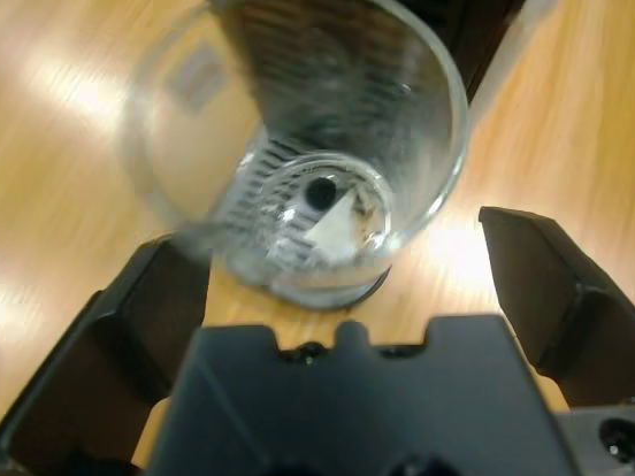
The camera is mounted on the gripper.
Estimate the real-world distance between the point at [260, 232] and the point at [125, 431]. -> Approximately 9.2 centimetres.
Looking at this photo, what's the depth of the point at [260, 232]? -> The point at [260, 232] sits about 15.7 centimetres away.
Which one is deeper in the image, the point at [97, 309] or the point at [27, 79]? -> The point at [27, 79] is further away.
